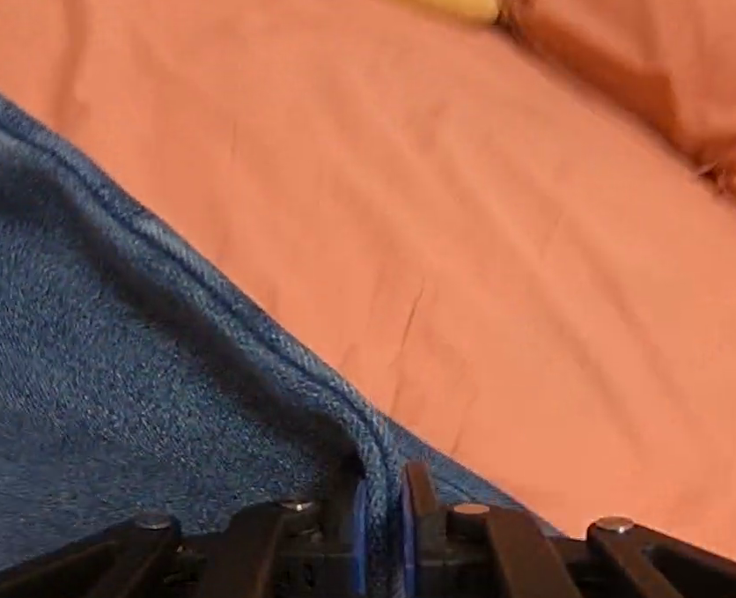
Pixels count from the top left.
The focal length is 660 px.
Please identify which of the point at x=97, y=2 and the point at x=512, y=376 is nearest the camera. point at x=512, y=376
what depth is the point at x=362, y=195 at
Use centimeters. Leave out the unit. 39
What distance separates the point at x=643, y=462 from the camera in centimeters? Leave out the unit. 34
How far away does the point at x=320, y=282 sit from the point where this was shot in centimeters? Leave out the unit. 34
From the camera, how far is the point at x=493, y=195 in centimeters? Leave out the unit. 44
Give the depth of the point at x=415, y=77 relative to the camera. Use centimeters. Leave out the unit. 50
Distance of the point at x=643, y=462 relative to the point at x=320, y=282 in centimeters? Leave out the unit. 21
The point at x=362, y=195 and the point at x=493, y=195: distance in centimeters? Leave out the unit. 10
